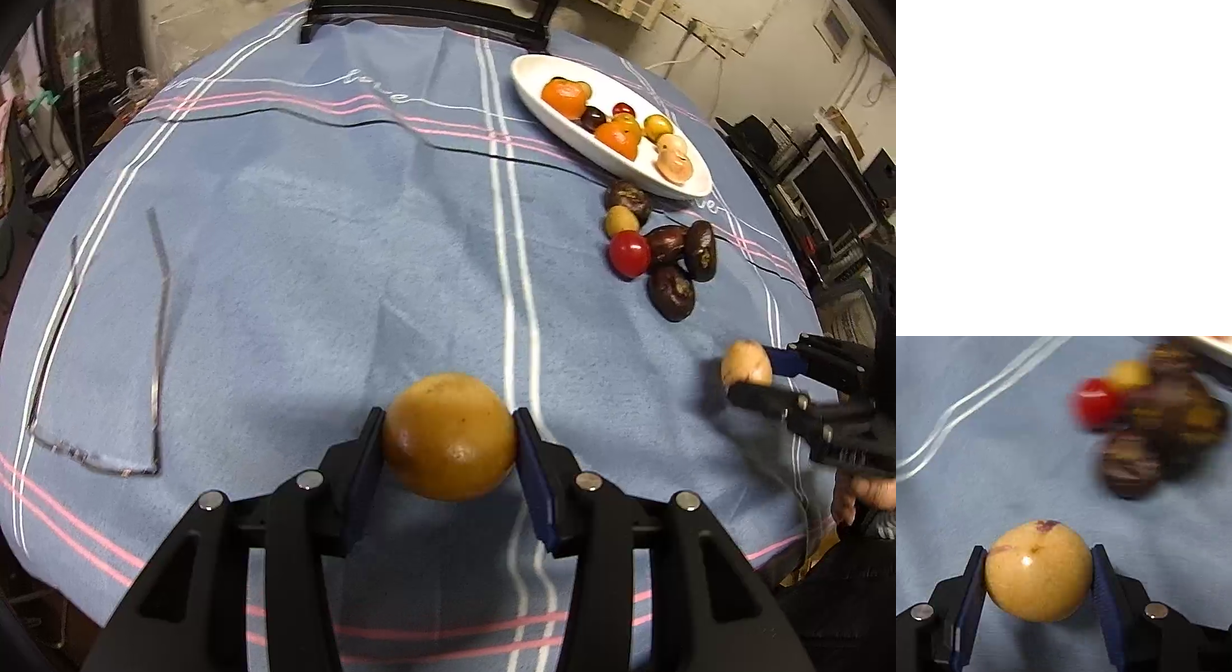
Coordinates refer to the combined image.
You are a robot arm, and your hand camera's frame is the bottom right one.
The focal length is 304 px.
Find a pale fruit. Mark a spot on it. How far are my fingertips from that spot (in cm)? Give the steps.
Where the fingertips would meet: pixel (1043, 561), depth ≈ 12.9 cm
Pale fruit: pixel (1039, 570), depth ≈ 10.0 cm
Ahead = object depth − fingertip depth = 10.0 − 12.9 = -2.9 cm
Right of the fingertips ≈ -0.2 cm
Down from the fingertips ≈ -0.5 cm
Distance = √(ahead² + right² + down²) = √((-2.9)² + (-0.2)² + (-0.5)²) = 2.9 cm
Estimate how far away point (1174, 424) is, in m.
0.13
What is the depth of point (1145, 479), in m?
0.15
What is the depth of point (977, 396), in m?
0.23
